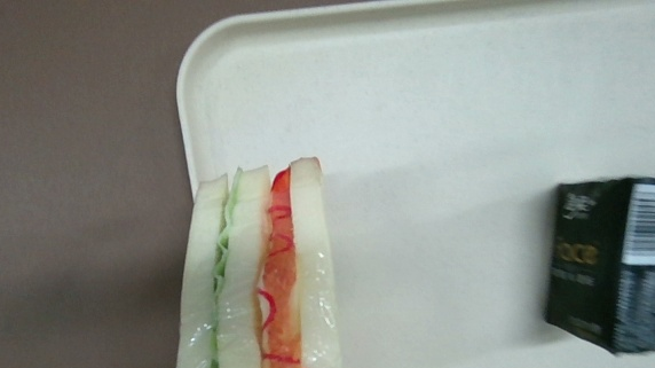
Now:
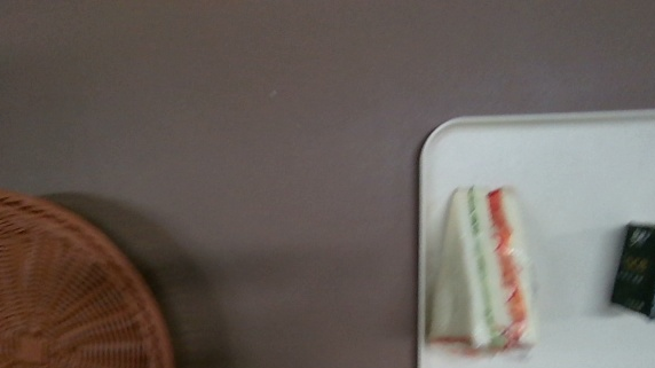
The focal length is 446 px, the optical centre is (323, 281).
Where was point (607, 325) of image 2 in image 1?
[545, 359]
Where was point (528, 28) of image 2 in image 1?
out of view
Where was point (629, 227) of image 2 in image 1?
[560, 191]
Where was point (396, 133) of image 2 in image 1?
[134, 58]
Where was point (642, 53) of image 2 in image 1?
out of view
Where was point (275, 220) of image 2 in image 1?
out of view
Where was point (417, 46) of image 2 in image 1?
out of view
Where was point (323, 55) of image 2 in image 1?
out of view
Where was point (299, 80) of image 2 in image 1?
out of view
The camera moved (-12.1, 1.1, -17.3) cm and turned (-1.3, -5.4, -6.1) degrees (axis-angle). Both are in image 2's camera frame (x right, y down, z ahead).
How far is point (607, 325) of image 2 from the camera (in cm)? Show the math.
In image 1: (545, 359)
Lens distortion: small
Without the rotation = (545, 359) rotated by (1.3, 5.4, 6.1) degrees = (589, 379)
Shift in y = 379 - 325 = 54 px
Pixels from centre = 379 - 281 = 98 px
Depth = (focal length × move down - pixels from centre × move ahead) / shift = (446 × 1.1 - 98 × (-17.3)) / 54 = (490.6 - (-1695.4)) / 54 = 2186 / 54 = 40.5 cm
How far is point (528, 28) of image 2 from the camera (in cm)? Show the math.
In image 1: out of view, so can't triangulate
Depth by eye ≈ 36.7 cm
